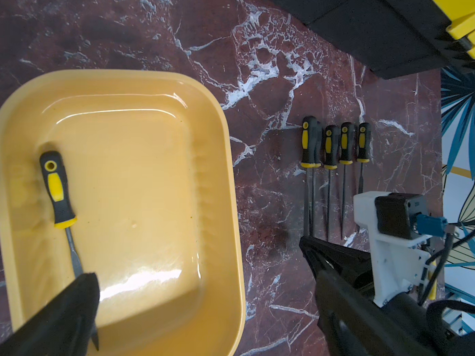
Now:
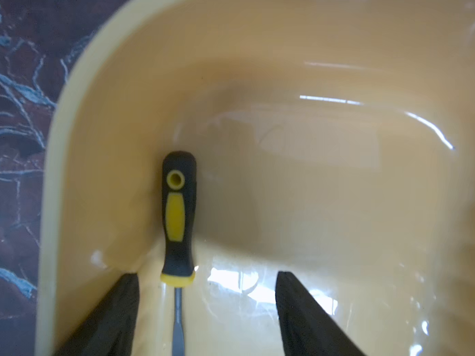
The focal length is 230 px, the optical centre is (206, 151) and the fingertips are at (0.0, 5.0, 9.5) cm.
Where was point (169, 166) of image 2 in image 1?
[44, 159]
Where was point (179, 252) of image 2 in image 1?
[63, 205]
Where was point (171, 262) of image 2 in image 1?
[59, 212]
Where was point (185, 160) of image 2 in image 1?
[54, 155]
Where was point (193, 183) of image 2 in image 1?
[62, 166]
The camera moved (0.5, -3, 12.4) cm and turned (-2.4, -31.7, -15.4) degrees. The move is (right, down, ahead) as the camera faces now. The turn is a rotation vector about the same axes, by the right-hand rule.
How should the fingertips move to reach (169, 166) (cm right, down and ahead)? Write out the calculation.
Match in image 1: (44, 159)
Lens distortion: small
Corrected for the turn = (44, 159) rotated by (2.4, 31.7, 15.4) degrees = (195, 128)
Disparity in y = 128 − 166 = -38 px
Pixels from centre = 128 − 151 = -23 px
Depth = (focal length × move down − pixels from centre × move ahead) / disparity = (230 × (-3) − (-23) × 12.4) / (-38) = (-690 − (-285.2)) / (-38) = -404.8 / (-38) = 10.7 cm
Right of the camera = (x − centre x) × depth / focal length = (169 − 206) × 10.7 / 230 = -1.7 cm
Down from the camera = (y − centre y) × depth / focal length = (166 − 151) × 10.7 / 230 = 0.7 cm
Offset = (right, down, depth) − fingertips = (-1.7, 0.7, 10.7) − (0.0, 5.0, 9.5) = (-1.7, -4.3, 1.2) cm
Between the fingers? no
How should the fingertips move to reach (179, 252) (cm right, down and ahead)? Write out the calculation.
Match in image 1: (63, 205)
Lens distortion: small
Corrected for the turn = (63, 205) rotated by (2.4, 31.7, 15.4) degrees = (198, 169)
Disparity in y = 169 − 252 = -83 px
Pixels from centre = 169 − 151 = 18 px
Depth = (focal length × move down − pixels from centre × move ahead) / disparity = (230 × (-3) − 18 × 12.4) / (-83) = (-690 − 223.2) / (-83) = -913.2 / (-83) = 11.0 cm
Right of the camera ≈ -1.3 cm
Down from the camera ≈ 4.5 cm
Offset = (right, down, depth) − fingertips = (-1.3, 4.5, 11.0) − (0.0, 5.0, 9.5) = (-1.3, -0.5, 1.5) cm
Between the fingers? no
